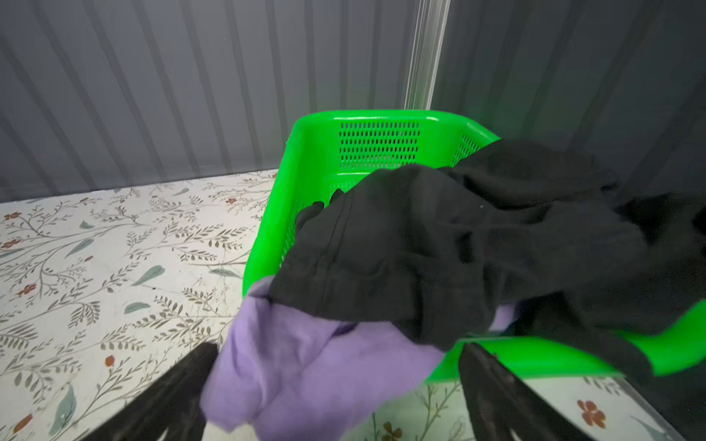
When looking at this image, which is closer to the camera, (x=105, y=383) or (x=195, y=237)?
(x=105, y=383)

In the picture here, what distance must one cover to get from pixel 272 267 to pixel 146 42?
15.64 inches

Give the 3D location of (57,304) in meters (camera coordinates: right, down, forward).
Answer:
(-0.280, 0.084, 0.244)

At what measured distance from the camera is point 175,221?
0.344 meters

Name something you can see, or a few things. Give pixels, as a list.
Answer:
- soft lavender cloth t-shirt (305,366)
- big black cloth t-shirt (478,237)

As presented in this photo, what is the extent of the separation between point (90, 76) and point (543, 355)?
57.6 centimetres

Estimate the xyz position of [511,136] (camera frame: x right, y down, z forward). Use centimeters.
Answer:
(21.7, -9.3, 31.5)

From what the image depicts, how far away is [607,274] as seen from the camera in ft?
0.423

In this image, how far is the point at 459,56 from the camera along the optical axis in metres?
0.385

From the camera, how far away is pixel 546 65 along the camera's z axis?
0.863 ft

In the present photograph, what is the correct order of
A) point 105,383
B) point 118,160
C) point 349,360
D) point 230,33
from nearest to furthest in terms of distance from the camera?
point 349,360, point 105,383, point 230,33, point 118,160

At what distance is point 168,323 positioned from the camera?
230 mm

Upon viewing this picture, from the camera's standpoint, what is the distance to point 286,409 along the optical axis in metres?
0.084

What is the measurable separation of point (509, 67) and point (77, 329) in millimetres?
527

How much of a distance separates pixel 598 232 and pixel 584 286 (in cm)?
3.2

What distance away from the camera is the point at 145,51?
355 mm

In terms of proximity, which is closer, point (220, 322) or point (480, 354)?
point (480, 354)

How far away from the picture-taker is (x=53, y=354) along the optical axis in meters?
0.209
